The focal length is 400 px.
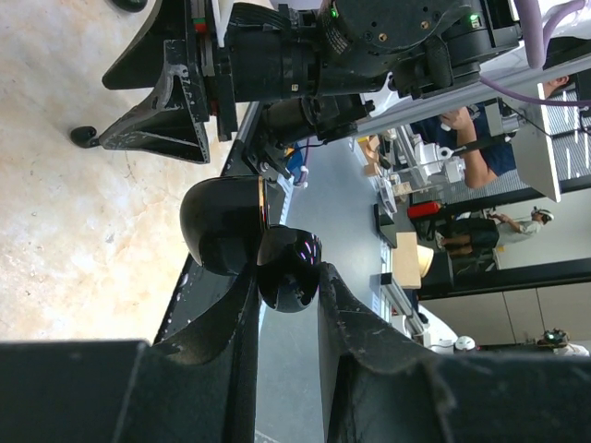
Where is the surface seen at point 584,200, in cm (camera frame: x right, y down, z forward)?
(304.4, -22.0, 420.5)

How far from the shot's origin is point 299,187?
0.627 m

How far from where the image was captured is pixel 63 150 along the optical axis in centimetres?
29.2

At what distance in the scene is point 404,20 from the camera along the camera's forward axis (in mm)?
197

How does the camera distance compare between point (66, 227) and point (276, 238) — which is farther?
point (66, 227)

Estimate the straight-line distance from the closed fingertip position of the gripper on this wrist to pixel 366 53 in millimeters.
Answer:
135

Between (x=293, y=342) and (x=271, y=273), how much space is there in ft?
1.340

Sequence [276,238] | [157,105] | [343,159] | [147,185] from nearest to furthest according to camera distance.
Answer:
[276,238], [157,105], [147,185], [343,159]

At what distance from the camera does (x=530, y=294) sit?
13.111 ft

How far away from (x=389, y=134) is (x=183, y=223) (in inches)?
43.87

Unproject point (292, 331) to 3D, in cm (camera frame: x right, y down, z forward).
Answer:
(-0.5, 14.2, 51.5)

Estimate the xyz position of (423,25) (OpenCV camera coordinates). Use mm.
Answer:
(64, -98, 199)

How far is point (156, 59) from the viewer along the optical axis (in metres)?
0.294

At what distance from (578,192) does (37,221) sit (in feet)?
16.906

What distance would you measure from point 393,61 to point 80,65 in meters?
0.251

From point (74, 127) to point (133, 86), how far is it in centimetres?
5.6

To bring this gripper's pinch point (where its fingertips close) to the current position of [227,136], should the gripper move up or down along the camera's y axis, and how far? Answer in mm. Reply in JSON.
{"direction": "up", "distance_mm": 82}

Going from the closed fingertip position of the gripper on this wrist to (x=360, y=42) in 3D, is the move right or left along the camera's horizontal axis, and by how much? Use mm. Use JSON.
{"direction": "right", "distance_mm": 35}

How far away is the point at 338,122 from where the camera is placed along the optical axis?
49.5 cm

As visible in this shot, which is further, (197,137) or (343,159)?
(343,159)

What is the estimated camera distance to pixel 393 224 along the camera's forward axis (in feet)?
3.419

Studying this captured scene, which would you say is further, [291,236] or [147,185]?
[147,185]

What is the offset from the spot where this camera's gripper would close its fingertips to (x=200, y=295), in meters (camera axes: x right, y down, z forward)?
(-0.091, 0.053, 0.239)

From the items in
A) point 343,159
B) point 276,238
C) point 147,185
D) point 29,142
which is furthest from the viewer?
point 343,159

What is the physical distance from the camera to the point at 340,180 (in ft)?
2.605

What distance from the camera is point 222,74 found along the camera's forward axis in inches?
9.22

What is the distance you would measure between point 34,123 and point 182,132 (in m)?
0.104
